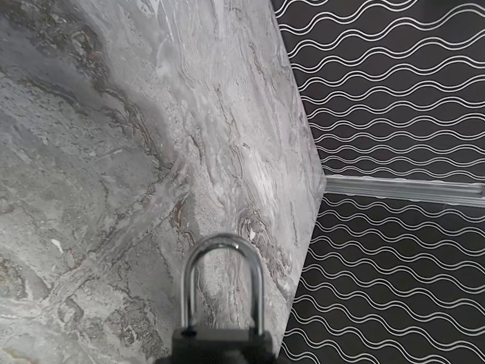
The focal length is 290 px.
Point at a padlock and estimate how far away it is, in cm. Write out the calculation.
Pixel: (223, 361)
Edge pixels: (173, 338), (271, 341)
Apparent size = sqrt((271 - 173)**2 + (341 - 338)**2) = 98 px
True size ~ 2.9 cm
Depth = focal length * true size / apparent size = 290 * 2.9 / 98 = 8.6 cm
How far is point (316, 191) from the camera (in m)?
0.78
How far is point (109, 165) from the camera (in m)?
0.28
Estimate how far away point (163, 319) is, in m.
0.36
